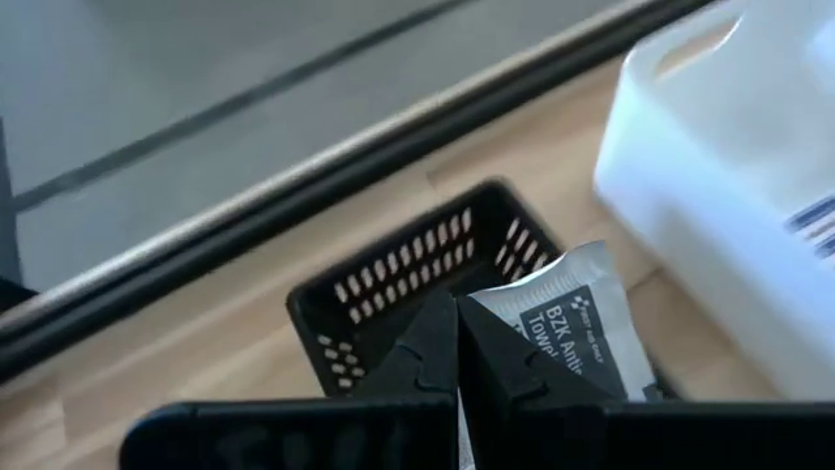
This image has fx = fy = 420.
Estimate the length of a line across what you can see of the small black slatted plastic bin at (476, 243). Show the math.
Actual size ≈ 11.0 cm
Edge pixels: (306, 351), (523, 209)
Size in pixels = √((523 − 306)² + (351 − 209)²) = 259 px
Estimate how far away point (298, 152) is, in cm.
138.5
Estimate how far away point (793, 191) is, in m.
0.237
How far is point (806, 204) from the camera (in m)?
0.233
